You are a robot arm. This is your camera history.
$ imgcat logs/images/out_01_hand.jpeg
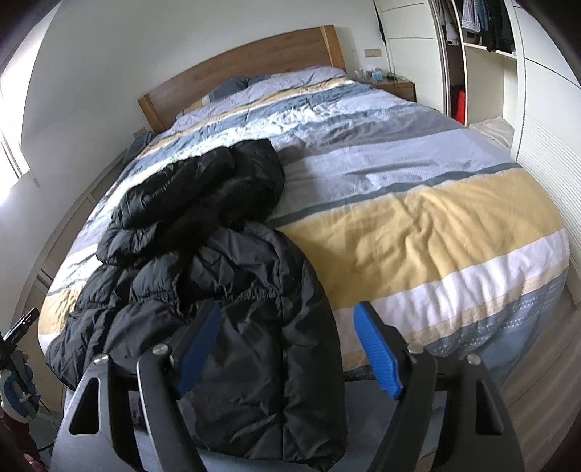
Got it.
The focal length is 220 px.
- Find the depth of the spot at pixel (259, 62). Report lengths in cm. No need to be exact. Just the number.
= 139
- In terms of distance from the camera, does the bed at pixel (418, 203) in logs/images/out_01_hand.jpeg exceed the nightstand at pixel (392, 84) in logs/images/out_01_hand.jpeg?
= no
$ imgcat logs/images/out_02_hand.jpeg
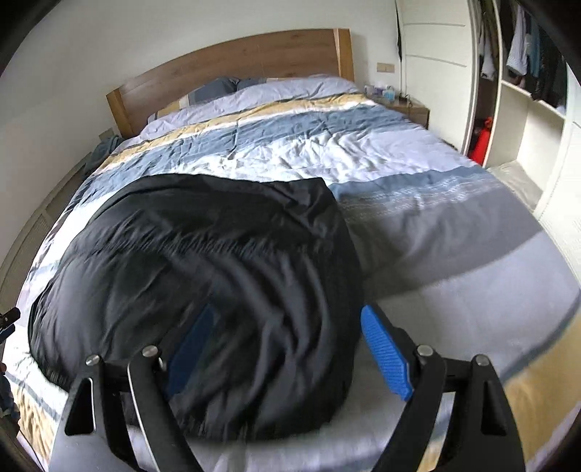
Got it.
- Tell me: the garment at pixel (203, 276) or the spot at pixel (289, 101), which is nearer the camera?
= garment at pixel (203, 276)
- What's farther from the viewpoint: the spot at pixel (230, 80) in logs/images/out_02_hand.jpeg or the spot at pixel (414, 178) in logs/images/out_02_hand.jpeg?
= spot at pixel (230, 80) in logs/images/out_02_hand.jpeg
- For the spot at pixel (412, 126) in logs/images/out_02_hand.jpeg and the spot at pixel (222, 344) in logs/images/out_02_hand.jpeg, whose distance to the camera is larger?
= spot at pixel (412, 126) in logs/images/out_02_hand.jpeg
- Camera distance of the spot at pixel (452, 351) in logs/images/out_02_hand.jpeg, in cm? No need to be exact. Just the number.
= 19
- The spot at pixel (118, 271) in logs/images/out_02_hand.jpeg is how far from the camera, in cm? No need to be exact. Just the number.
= 17
